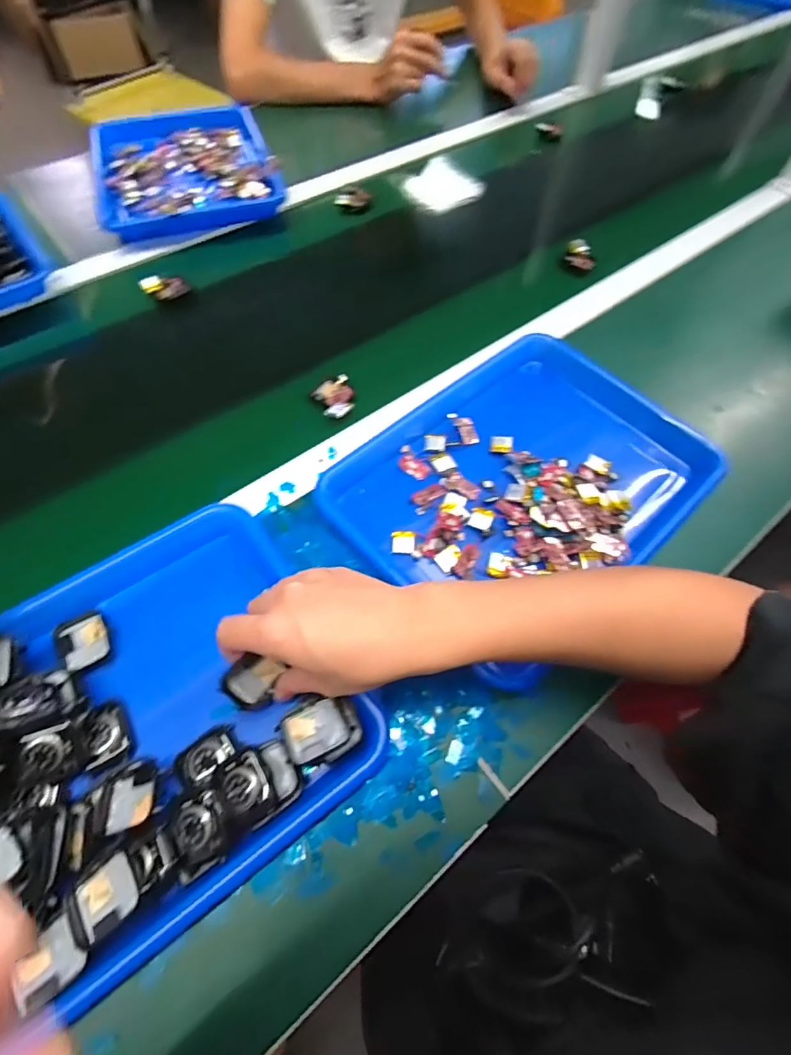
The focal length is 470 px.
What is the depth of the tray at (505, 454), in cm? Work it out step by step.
Endpoints: (322, 478), (723, 478)
Physical span ≈ 38.5 cm
Apparent span = 723 - 322 = 401 px
Distance from the camera = focal length × physical span / apparent span = 470 × 38.5 / 401 = 45.1 cm
